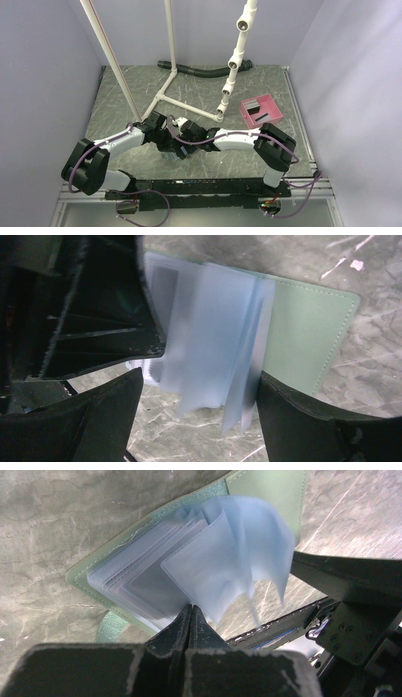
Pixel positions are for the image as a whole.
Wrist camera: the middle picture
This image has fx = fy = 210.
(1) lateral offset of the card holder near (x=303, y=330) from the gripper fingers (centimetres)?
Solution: Right by 7.8 centimetres
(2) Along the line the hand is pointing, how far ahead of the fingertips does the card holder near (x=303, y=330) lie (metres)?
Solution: 0.024 metres
